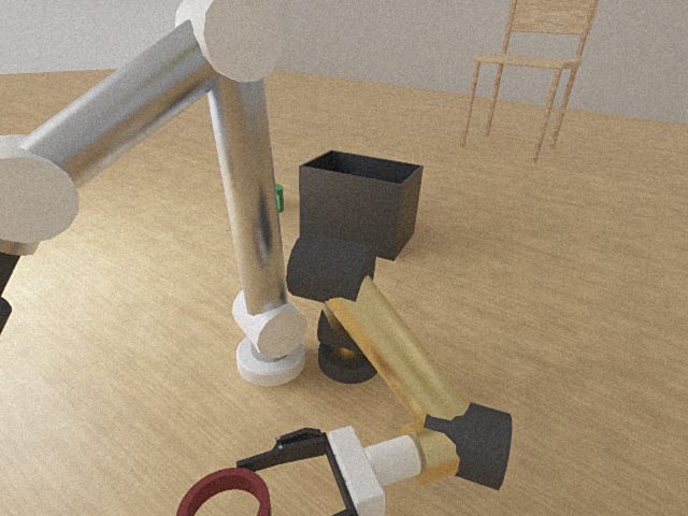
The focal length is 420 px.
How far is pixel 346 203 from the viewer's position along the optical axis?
1141 mm

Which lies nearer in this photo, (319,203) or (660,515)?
(660,515)

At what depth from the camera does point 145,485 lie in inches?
22.77

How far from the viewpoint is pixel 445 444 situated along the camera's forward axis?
49.0 centimetres

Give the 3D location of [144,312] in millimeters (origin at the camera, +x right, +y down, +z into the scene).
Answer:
(-436, 119, 912)

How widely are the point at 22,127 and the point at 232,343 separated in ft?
7.377

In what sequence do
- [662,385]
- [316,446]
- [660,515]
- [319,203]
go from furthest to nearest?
[319,203]
[662,385]
[660,515]
[316,446]

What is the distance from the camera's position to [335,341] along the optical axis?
2.407ft

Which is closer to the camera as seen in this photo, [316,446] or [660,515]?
[316,446]

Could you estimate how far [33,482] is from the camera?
0.575 m

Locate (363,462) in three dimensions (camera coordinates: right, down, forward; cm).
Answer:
(2.3, 23.4, 47.7)

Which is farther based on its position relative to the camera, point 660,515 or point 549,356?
point 549,356

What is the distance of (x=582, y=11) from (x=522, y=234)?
147.1 centimetres

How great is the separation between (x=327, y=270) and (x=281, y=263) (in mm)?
152

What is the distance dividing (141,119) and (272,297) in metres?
0.322

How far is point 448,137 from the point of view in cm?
250.5

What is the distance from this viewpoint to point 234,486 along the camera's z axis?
1.583 feet

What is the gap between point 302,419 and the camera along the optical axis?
68.5cm

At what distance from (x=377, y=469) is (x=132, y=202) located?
129.7 centimetres

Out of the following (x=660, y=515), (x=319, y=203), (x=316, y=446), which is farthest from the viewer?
(x=319, y=203)

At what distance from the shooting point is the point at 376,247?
116.2 centimetres

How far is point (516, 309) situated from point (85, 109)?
36.00 inches

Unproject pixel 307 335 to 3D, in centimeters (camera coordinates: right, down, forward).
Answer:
(-7.5, 16.2, 86.8)
